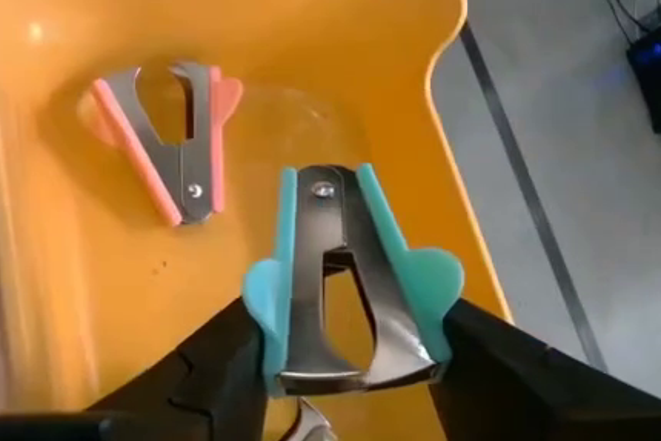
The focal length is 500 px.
Input: In the camera's view, shifting the gripper which way, left or right, would widen the sideways gap to the pink staple remover?
Options: right | left
Output: right
Input: If this image were spun half a turn, would the gripper appear right of the pink staple remover?
Options: no | yes
Output: no
